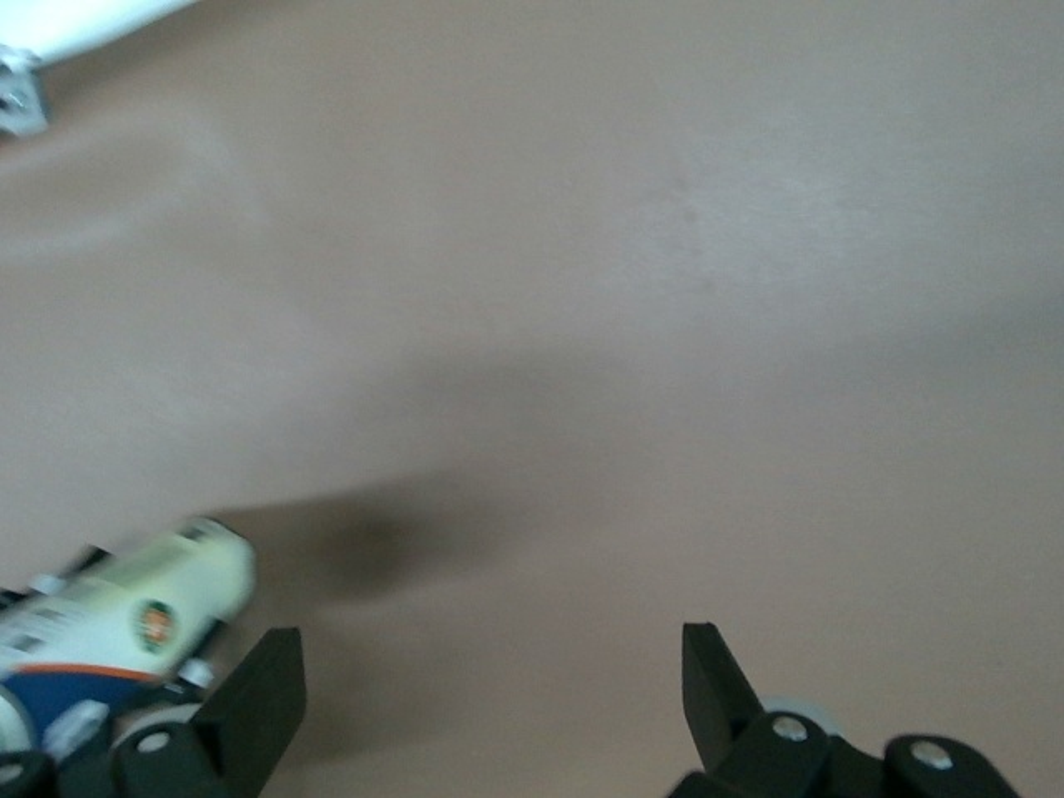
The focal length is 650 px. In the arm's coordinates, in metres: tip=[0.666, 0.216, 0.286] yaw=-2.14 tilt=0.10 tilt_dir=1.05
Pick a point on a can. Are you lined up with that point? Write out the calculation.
Can: at (133, 607)
Spot straight below the gripper: (557, 437)
Gap right in the image ~ -0.225 m
Gap up in the image ~ -0.072 m
Image right, in the arm's axes = (cos(yaw), sin(yaw)) = (cos(-2.14), sin(-2.14)) = (-0.539, -0.842)
Image up, in the arm's axes = (-sin(yaw), cos(yaw)) = (0.842, -0.539)
Move = gap right * image right + gap up * image up = -0.225 * (-0.539, -0.842) + (-0.072) * (0.842, -0.539) = (0.061, 0.228) m
Goal = tip + move = (0.666, 0.216) + (0.061, 0.228) = (0.727, 0.444) m
Length of the move = sqrt(0.061**2 + 0.228**2) = 0.236 m
Lined up (within 0.02 m)? 0.236 >= 0.02, so no
